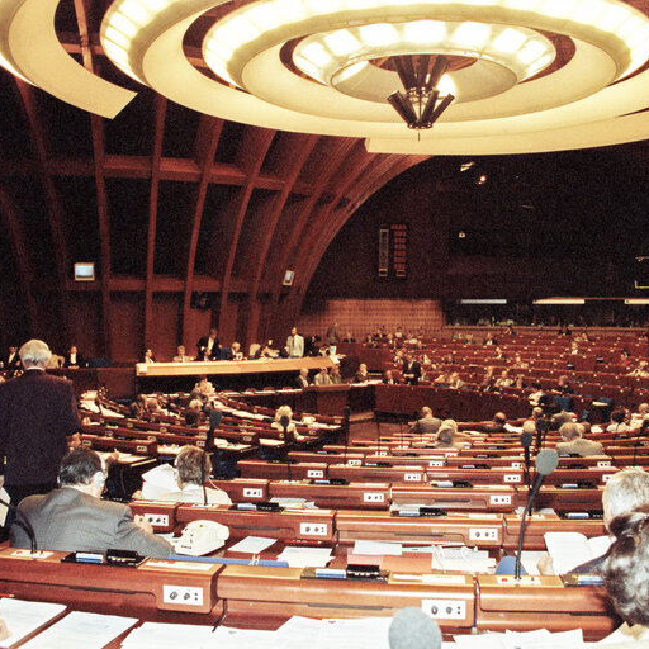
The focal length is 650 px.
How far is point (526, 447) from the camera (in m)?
3.615
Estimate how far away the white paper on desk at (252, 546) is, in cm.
379.7
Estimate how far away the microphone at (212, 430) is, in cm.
504.5
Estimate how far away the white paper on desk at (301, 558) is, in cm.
362.1
